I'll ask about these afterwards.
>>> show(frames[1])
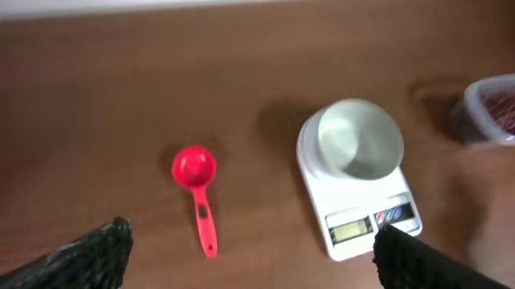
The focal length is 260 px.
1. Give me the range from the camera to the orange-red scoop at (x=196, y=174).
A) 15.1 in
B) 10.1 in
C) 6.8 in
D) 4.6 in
A
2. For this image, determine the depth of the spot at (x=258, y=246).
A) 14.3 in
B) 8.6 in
A
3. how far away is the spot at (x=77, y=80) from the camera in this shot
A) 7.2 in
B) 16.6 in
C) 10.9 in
B
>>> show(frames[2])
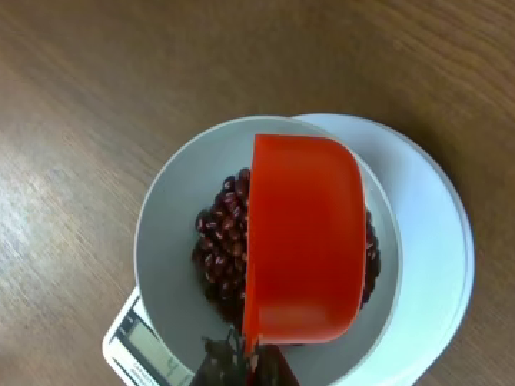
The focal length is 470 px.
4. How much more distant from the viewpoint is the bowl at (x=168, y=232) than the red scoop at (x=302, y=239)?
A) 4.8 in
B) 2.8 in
A
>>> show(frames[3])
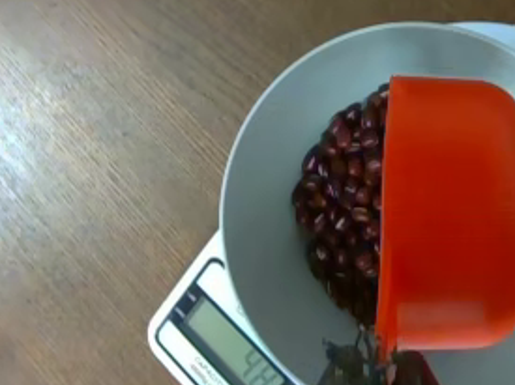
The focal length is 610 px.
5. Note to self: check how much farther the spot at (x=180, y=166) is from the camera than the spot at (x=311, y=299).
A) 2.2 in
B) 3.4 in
B
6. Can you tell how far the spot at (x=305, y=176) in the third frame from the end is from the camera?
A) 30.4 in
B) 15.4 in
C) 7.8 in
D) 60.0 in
B
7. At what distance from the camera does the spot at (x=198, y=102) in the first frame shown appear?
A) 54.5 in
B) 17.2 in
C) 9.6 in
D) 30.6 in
B
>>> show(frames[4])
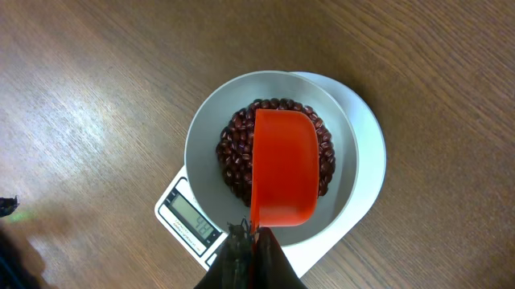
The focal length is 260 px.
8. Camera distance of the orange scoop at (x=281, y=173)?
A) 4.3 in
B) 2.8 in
A
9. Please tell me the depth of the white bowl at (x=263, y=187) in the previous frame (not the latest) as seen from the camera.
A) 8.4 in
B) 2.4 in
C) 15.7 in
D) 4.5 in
A
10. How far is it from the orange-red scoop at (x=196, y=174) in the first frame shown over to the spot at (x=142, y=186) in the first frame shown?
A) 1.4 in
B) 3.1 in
B
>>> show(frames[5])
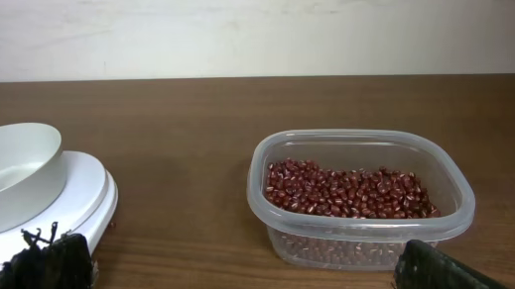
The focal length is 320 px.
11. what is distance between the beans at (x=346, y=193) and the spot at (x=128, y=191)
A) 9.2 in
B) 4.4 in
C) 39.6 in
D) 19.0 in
A
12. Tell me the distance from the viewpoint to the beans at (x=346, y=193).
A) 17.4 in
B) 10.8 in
B
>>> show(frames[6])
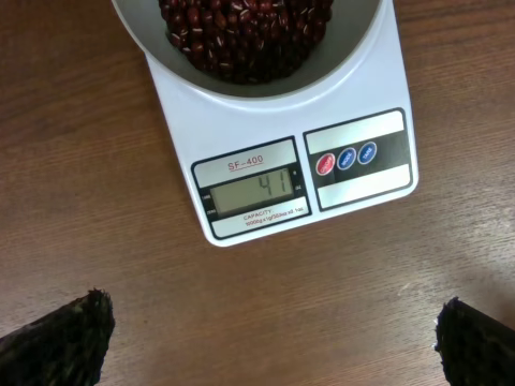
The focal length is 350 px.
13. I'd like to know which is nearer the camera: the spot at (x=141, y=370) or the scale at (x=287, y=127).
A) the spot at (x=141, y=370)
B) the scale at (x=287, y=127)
B
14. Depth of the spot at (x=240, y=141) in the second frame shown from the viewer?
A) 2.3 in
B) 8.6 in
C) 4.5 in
B
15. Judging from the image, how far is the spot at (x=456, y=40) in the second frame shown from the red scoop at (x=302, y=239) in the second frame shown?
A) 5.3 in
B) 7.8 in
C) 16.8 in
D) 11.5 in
B
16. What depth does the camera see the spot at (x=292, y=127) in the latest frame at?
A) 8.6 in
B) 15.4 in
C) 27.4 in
A
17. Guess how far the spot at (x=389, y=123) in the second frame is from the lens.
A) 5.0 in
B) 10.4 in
B
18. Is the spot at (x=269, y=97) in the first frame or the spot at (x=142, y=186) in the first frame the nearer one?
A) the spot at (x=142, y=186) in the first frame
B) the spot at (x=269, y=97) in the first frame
A
